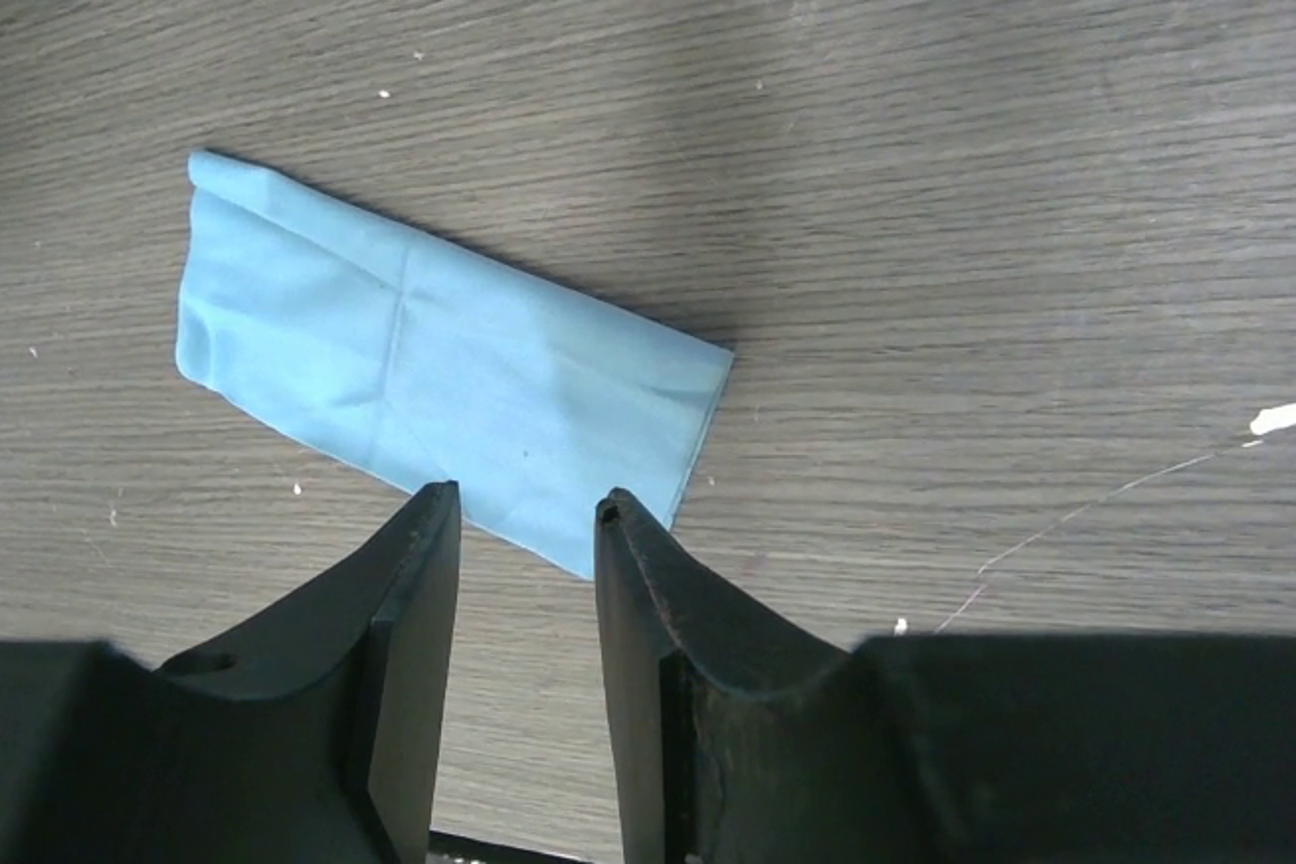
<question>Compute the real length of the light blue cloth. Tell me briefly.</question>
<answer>around 0.137 meters</answer>
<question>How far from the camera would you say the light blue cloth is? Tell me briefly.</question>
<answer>Close to 0.204 meters.</answer>
